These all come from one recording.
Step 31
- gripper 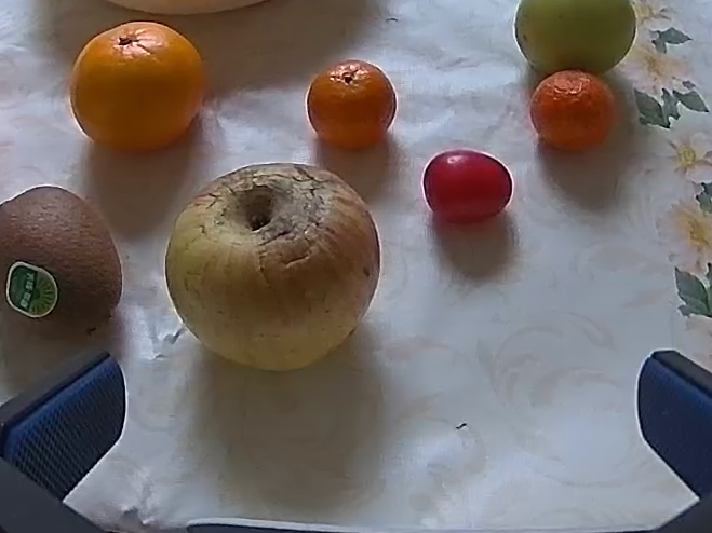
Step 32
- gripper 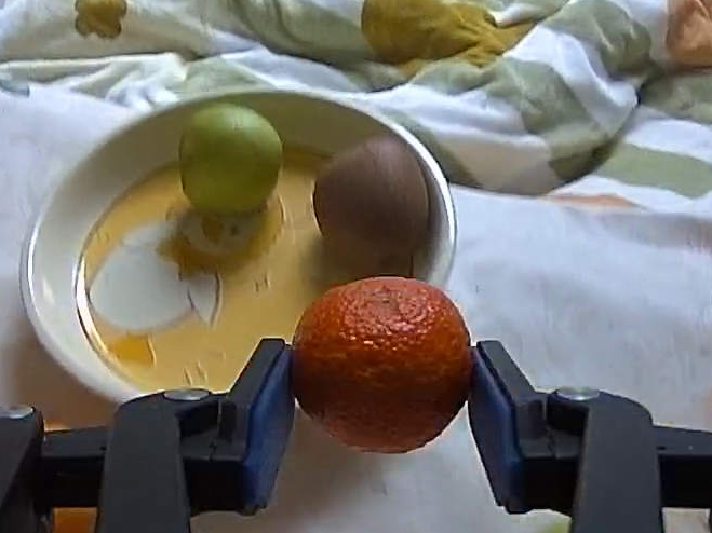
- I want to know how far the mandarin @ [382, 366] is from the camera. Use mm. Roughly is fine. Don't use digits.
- one hundred twenty-one millimetres
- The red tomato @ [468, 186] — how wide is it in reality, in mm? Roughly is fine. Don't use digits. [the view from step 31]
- thirty-six millimetres
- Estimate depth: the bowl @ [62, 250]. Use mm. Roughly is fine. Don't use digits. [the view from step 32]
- three hundred sixty-four millimetres
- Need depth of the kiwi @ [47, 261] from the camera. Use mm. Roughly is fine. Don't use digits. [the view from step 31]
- two hundred sixty-six millimetres
